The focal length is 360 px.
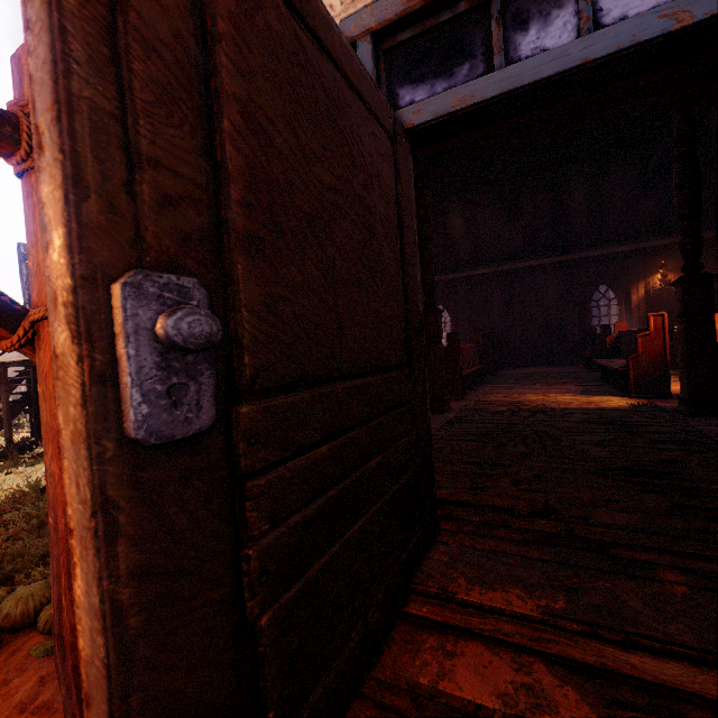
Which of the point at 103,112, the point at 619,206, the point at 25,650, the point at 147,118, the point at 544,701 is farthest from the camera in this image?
the point at 619,206

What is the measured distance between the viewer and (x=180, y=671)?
0.60 metres

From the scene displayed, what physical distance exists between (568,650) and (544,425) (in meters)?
3.25

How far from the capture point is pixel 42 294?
1.54m

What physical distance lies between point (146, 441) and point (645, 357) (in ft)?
22.8

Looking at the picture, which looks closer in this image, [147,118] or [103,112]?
[103,112]

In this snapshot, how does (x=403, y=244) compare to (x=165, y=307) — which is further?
(x=403, y=244)

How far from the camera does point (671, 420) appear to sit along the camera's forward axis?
408 centimetres

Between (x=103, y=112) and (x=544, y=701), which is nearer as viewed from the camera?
(x=103, y=112)

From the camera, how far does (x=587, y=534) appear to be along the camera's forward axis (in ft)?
6.18

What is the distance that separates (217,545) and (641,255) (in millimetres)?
16132

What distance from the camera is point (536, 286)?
14.1m

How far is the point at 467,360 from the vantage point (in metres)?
7.95

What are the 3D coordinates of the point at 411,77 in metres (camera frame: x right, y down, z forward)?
(0.63, -3.42, 4.36)

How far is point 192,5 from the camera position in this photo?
2.32 ft

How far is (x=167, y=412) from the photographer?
0.58 meters

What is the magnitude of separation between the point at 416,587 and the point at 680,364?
4.97 metres

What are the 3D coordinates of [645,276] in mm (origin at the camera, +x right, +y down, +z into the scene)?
(10012, -2880, 12539)

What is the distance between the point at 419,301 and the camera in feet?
6.26

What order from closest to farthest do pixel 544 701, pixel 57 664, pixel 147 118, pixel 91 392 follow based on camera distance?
1. pixel 91 392
2. pixel 147 118
3. pixel 544 701
4. pixel 57 664

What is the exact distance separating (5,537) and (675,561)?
6.47 m

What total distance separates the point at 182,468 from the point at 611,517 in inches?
92.1

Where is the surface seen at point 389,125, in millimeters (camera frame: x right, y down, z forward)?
(143, -1084, 1664)
